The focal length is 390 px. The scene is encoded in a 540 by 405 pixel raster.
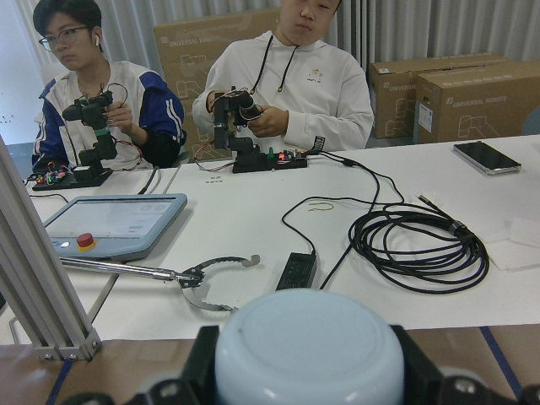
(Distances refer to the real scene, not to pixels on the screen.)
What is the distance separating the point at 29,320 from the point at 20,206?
0.476 ft

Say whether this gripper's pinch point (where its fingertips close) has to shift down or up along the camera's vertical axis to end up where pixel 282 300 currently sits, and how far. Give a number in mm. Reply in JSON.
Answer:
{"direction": "up", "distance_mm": 23}

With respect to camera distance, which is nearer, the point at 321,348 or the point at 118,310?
the point at 321,348

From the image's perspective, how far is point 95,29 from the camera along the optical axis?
3.986ft

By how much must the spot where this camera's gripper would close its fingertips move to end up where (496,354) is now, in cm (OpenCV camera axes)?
(22.3, 10.2, 24.9)

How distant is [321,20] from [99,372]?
43.49 inches

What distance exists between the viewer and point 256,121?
1.172 meters

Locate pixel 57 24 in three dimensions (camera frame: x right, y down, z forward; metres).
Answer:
(-0.620, -0.515, 1.130)

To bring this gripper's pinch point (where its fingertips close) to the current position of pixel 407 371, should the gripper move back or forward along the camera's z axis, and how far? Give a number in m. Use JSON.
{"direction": "back", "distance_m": 0.036}

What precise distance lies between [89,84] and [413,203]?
109.7 cm

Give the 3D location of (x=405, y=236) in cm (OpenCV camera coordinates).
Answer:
(24.3, 6.2, 71.3)

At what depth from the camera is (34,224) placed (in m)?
0.380

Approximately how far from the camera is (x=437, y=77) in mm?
2494

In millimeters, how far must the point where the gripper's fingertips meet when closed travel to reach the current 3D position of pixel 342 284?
488

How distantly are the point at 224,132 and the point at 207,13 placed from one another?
2.247 m

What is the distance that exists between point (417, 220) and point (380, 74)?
223.0cm

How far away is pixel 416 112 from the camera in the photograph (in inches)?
106.14

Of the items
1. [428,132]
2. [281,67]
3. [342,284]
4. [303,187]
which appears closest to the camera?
[342,284]

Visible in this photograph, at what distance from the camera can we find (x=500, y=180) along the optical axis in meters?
0.846

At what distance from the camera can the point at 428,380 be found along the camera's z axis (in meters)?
0.113

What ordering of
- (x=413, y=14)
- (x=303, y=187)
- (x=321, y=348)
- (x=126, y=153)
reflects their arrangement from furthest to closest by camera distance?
(x=413, y=14) → (x=126, y=153) → (x=303, y=187) → (x=321, y=348)

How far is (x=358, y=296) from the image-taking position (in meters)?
0.606

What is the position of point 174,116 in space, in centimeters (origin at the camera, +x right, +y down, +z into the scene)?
(-34.8, -30.6, 140.3)

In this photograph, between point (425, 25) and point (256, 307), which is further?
point (425, 25)

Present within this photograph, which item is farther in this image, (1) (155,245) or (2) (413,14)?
(2) (413,14)

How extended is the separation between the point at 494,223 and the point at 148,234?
2.122 ft

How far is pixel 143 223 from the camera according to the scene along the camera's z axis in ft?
2.623
